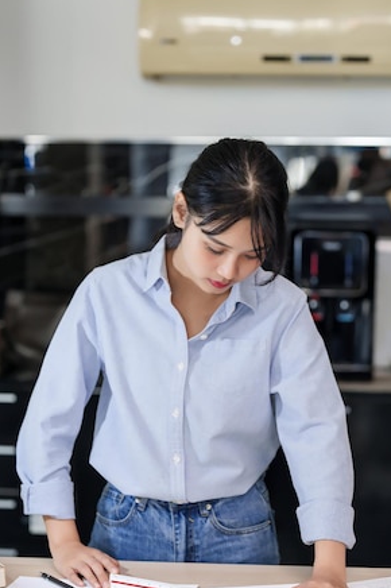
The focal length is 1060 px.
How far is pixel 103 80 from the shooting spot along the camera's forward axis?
3901 mm

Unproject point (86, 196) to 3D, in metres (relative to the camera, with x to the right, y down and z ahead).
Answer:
(-0.40, -0.36, 3.92)

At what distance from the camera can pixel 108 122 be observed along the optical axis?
3.91 metres

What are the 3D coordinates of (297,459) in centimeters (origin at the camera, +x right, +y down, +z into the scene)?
(17, 28, 180)

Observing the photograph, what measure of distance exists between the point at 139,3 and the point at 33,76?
50 centimetres

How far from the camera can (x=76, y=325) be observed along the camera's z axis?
6.04 feet

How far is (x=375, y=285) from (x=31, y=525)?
4.83 ft

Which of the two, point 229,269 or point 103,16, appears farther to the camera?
point 103,16

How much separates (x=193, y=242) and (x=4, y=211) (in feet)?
7.81

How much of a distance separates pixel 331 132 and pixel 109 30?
0.89 meters

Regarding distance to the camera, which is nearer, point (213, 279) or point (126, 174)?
point (213, 279)

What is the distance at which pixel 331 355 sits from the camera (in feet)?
11.8

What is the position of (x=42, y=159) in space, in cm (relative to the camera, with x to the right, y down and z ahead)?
(-57, -50, 395)

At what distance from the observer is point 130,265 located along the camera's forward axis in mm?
1898

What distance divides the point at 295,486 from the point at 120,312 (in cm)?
43

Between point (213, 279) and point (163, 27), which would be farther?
point (163, 27)

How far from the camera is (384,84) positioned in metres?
3.75

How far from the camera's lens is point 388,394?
3383 mm

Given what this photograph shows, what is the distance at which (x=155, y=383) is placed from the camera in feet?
6.07

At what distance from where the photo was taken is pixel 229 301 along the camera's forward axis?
6.04 feet

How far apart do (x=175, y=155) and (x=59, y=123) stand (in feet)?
1.48
